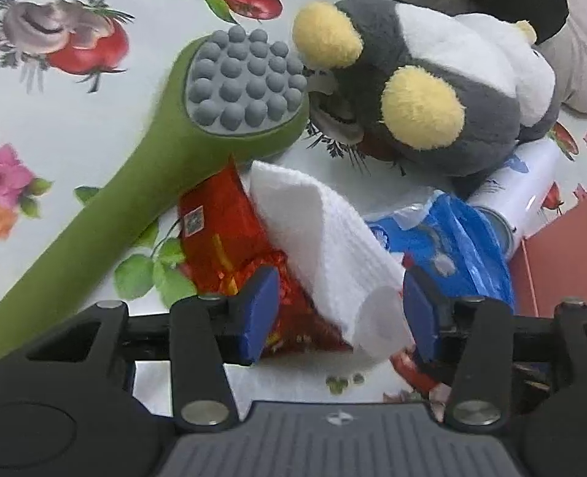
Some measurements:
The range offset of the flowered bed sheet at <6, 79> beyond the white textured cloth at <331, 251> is 3.8 centimetres.
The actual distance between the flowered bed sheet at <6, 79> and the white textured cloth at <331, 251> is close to 23.2 centimetres.
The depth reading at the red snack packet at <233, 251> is 23.5 centimetres.
